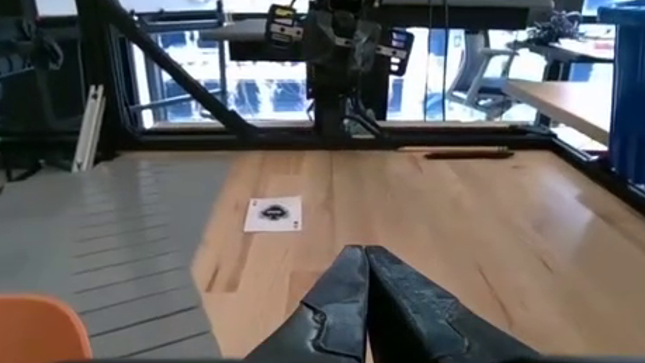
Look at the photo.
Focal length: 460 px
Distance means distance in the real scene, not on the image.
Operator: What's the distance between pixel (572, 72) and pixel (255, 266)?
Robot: 238.2 cm
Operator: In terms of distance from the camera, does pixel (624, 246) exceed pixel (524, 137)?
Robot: No
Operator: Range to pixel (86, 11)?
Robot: 68.2 cm
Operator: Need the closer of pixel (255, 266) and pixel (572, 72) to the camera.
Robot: Pixel (255, 266)
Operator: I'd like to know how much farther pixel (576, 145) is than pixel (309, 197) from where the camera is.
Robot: 13.7 cm
